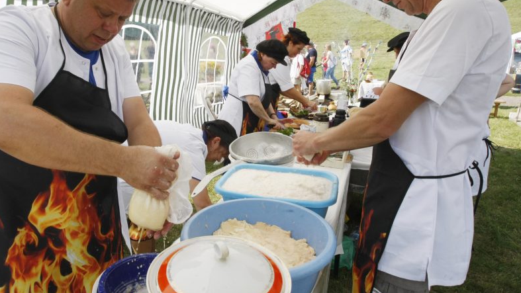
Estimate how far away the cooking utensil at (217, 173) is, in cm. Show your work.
Edge pixels: (190, 196), (237, 160)
Real size ~ 28.7 cm
Size in pixels = sqrt((237 - 190)**2 + (196 - 160)**2) = 59 px
Focal length ~ 320 px
Depth = focal length * real size / size in pixels = 320 * 28.7 / 59 = 155.7 cm
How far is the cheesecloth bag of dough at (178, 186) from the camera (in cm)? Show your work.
Edge pixels: (171, 144), (183, 223)
Real size ~ 28.8 cm
Size in pixels = sqrt((183 - 171)**2 + (223 - 144)**2) = 80 px
Depth = focal length * real size / size in pixels = 320 * 28.8 / 80 = 115.2 cm
